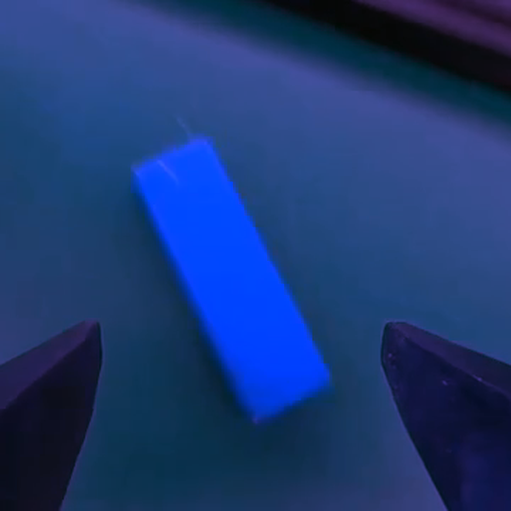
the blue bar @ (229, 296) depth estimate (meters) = 0.115
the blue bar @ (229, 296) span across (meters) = 0.023
